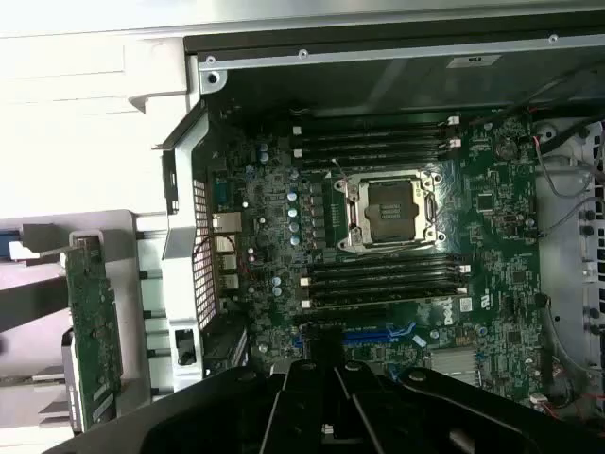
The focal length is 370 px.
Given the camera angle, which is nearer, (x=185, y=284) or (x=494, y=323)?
(x=185, y=284)

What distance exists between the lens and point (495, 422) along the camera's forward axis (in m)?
0.081

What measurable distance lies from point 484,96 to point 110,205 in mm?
362

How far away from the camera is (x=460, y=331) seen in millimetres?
358

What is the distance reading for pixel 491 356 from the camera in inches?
14.15

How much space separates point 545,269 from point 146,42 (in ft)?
1.308

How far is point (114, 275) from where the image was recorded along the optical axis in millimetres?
365

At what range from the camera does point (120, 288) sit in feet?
1.200

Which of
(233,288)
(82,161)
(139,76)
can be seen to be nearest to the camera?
(139,76)

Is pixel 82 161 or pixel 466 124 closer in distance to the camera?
pixel 466 124

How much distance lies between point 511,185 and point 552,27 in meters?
0.178

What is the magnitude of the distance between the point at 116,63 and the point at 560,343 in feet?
1.710

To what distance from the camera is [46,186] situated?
0.366 metres

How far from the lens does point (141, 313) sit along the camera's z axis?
370 mm

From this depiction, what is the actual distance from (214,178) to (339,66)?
16.7cm

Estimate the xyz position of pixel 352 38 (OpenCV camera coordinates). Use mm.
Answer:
(27, -105, 201)

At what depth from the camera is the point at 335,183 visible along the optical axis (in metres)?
0.350

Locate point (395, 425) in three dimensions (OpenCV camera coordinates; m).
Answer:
(0.020, 0.040, 0.077)

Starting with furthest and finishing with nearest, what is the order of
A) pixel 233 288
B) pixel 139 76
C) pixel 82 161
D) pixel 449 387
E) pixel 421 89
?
pixel 82 161
pixel 233 288
pixel 421 89
pixel 139 76
pixel 449 387

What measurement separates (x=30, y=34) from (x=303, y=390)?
442 mm

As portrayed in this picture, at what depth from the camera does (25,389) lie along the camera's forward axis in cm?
36.5

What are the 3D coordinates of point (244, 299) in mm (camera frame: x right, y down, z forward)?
(-54, 64, 352)
